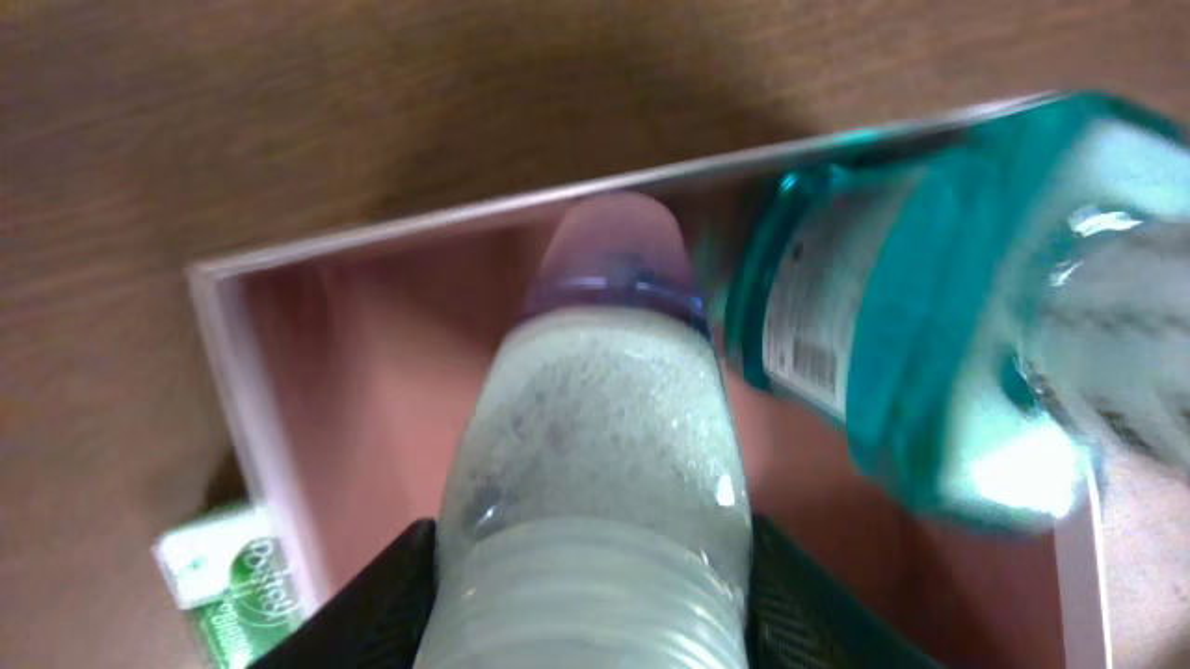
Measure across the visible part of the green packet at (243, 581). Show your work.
Real size ≈ 3.7 cm
Edges: (185, 609), (284, 562)
Apparent size = √((284 − 185)² + (609 − 562)²) = 110 px
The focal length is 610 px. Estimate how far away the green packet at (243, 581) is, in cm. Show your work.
Distance = focal length × real size ÷ apparent size = 610 × 3.7 ÷ 110 = 20.5 cm
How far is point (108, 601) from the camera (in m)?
0.23
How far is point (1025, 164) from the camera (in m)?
0.10
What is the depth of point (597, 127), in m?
0.21
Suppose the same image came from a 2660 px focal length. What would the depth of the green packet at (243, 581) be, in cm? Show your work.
Distance = focal length × real size ÷ apparent size = 2660 × 3.7 ÷ 110 = 89.5 cm
